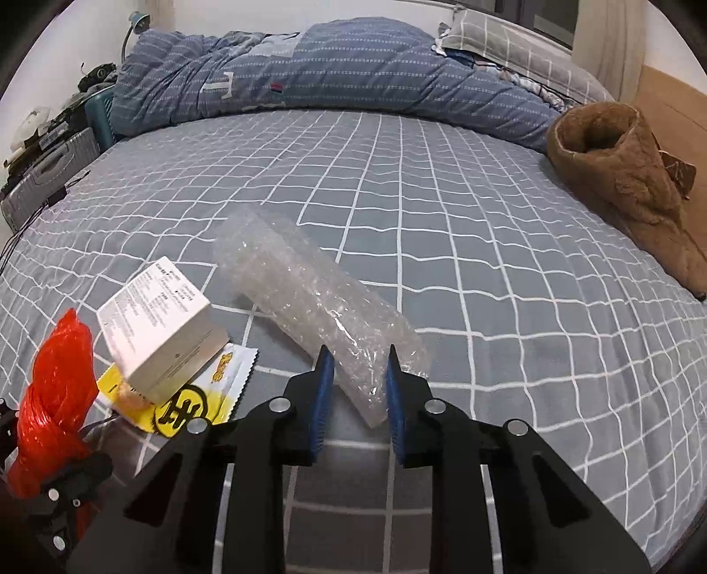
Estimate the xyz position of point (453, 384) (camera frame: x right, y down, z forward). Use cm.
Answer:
(5.7, 5.9, 15.2)

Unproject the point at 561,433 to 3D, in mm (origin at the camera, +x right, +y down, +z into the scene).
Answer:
(135, 97, 125)

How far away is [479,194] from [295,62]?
590 mm

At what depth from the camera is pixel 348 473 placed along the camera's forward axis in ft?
0.380

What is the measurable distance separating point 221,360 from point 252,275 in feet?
0.198

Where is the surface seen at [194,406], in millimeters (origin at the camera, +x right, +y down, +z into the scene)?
(-97, 70, 128)

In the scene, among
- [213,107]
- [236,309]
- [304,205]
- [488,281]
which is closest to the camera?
[236,309]

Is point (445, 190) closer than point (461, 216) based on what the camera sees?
No

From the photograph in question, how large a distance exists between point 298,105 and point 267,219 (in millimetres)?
669

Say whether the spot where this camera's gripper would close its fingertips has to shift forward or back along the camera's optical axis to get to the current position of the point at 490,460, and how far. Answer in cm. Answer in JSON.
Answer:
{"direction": "back", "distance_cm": 6.7}

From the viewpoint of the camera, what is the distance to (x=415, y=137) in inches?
19.67

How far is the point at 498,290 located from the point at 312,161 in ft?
1.021

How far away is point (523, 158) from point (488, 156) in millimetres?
122

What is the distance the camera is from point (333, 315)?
12.4cm

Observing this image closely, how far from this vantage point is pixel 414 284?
0.204 metres

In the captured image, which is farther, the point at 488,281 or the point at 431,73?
the point at 431,73

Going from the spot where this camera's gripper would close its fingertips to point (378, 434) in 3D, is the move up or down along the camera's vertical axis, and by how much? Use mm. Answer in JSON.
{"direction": "down", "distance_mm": 42}

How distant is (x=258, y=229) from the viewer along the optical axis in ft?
0.474

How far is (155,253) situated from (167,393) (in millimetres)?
163

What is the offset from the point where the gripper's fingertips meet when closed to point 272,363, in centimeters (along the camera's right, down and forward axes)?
(-5.5, 1.0, 2.7)

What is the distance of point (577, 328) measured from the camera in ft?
0.593

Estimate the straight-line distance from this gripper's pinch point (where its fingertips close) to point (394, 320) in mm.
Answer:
26

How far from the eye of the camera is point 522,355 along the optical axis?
0.166 meters

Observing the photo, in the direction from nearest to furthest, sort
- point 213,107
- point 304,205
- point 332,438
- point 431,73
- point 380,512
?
point 380,512 < point 332,438 < point 304,205 < point 431,73 < point 213,107

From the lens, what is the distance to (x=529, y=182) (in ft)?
1.307

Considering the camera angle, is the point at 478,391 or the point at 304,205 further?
the point at 304,205

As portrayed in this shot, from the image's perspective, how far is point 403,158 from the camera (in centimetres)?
40.1
